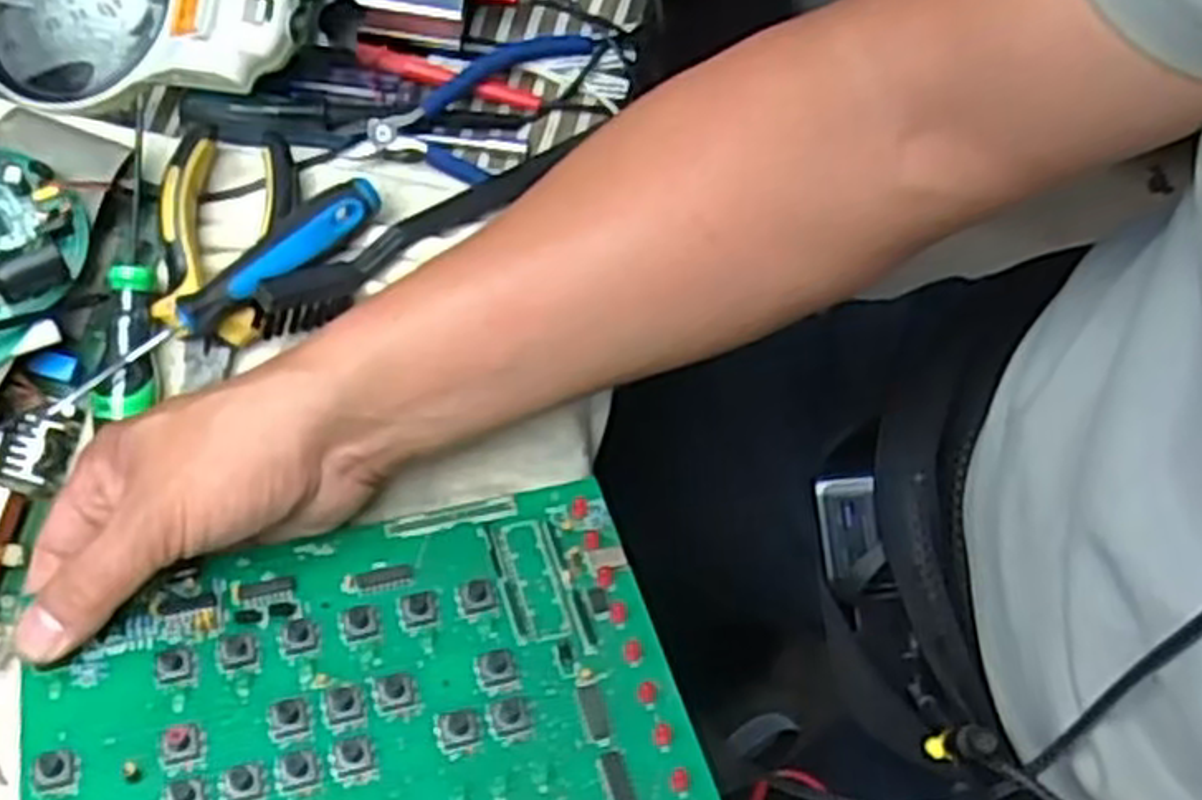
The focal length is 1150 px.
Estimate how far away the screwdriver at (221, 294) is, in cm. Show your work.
Edge pixels: (46, 409), (377, 191)
Real size across the line of sight ≈ 15.7 cm
Size in pixels = √((377 - 46)² + (409 - 191)²) = 396 px
Depth = focal length × real size / size in pixels = 1150 × 15.7 / 396 = 45.6 cm
